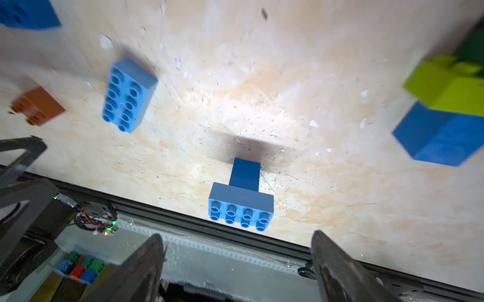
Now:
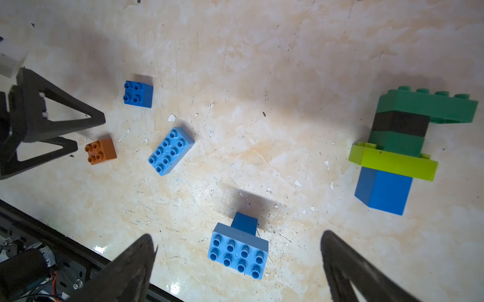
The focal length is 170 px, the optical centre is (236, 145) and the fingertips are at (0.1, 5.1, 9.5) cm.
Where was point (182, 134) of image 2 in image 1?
[131, 75]
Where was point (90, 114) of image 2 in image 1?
out of view
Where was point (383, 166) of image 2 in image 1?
[471, 109]
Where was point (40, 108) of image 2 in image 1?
out of view
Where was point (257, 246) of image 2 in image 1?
[261, 206]
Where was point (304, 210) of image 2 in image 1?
[318, 152]
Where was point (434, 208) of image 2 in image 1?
out of view
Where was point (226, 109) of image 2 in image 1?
[191, 11]
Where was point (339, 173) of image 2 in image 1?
[379, 106]
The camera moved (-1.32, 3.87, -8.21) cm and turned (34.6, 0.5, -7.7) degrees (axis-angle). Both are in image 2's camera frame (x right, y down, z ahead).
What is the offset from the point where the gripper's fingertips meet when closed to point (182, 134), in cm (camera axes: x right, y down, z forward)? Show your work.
Match in image 1: (131, 75)
Lens distortion: small
Corrected for the turn = (131, 75) rotated by (-34.6, -0.5, 7.7) degrees = (140, 169)
Shift in x = 140 - 182 = -42 px
Pixels from centre = 140 - 236 = -96 px
Depth = (focal length * move right - pixels from centre * move ahead) / shift = (170 * (-1.32) - (-96) * (-8.21)) / (-42) = (-224.4 - 788.16) / (-42) = -1012.56 / (-42) = 24.1 cm
Right of the camera ≈ -7.7 cm
Down from the camera ≈ -1.4 cm
From the fingertips = (right, down, depth) - fingertips = (-7.7, -1.4, 24.1) - (0.1, 5.1, 9.5) = (-7.8, -6.5, 14.6) cm
Would the fingertips close on that exact spot? no
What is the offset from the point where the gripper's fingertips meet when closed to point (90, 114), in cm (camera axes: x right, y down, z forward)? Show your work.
Match in image 1: out of view, so can't triangulate
Estimated depth ≈ 21.5 cm
Right of the camera ≈ -18.5 cm
Down from the camera ≈ -3.7 cm
From the fingertips = (right, down, depth) - fingertips = (-18.5, -3.7, 21.5) - (0.1, 5.1, 9.5) = (-18.6, -8.8, 12.0) cm
Would the fingertips close on that exact spot? no
